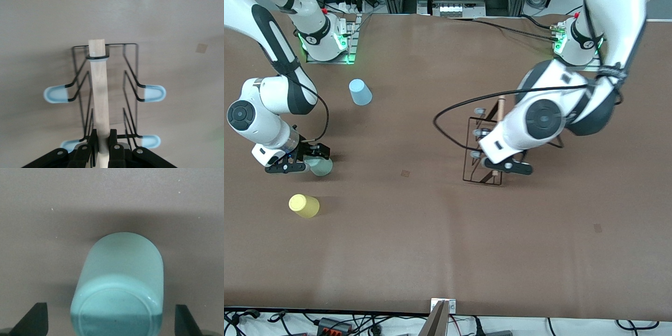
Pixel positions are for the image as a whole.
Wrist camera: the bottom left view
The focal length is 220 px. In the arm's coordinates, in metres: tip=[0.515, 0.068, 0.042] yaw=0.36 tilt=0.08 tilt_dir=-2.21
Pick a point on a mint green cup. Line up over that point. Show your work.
Mint green cup: at (120, 286)
Where the gripper would land: (113, 309)
Error right in the image ≈ 0.010 m
Error up in the image ≈ 0.035 m
Image right, in the arm's axes = (cos(yaw), sin(yaw)) = (cos(0.36), sin(0.36)) = (0.936, 0.352)
Image up, in the arm's axes = (-sin(yaw), cos(yaw)) = (-0.352, 0.936)
Move = error right × image right + error up × image up = 0.010 × (0.936, 0.352) + 0.035 × (-0.352, 0.936) = (-0.003, 0.036) m
New position = tip + move = (0.515, 0.068) + (-0.003, 0.036) = (0.512, 0.104) m
Length of the move = √((-0.003)² + 0.036²) = 0.036 m
Lined up already (within 0.02 m)? 0.036 ≥ 0.02, so no
